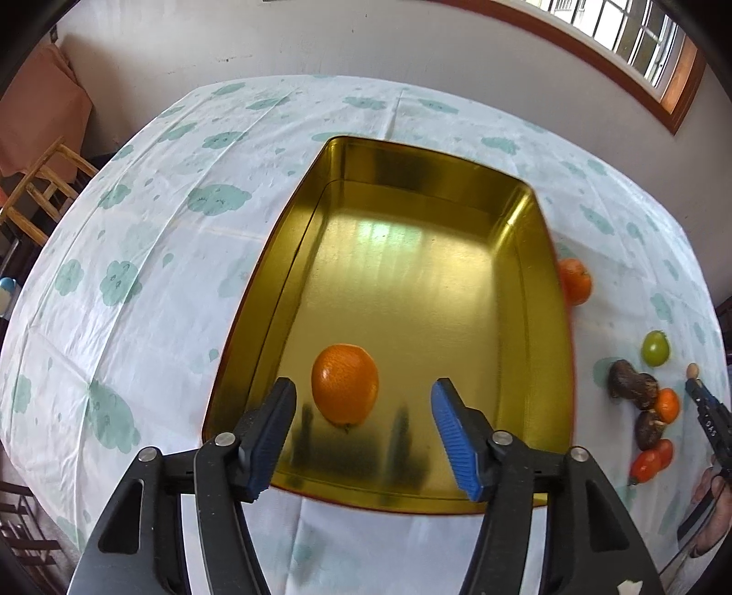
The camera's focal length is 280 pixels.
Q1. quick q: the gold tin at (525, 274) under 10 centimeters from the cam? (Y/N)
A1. N

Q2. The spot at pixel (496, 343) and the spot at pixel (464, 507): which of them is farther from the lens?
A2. The farther one is the spot at pixel (496, 343).

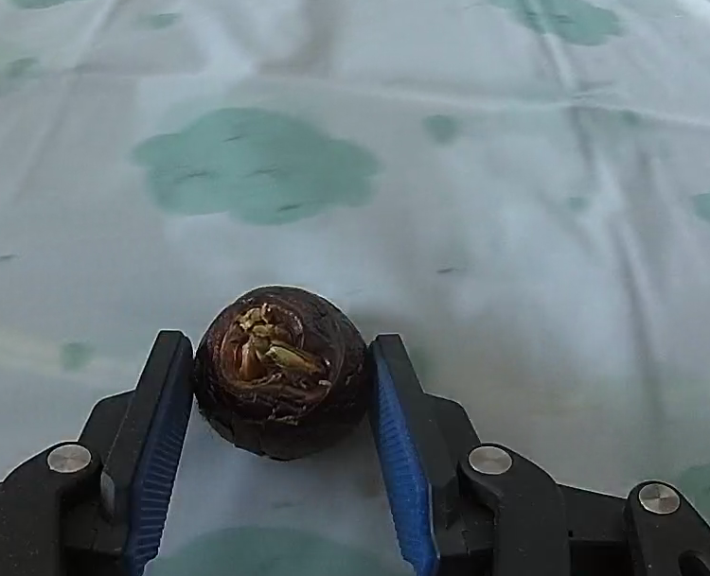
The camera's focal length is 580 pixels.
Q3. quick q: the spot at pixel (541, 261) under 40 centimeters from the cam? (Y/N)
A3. Y

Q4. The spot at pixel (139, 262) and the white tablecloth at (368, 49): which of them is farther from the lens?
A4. The farther one is the white tablecloth at (368, 49).

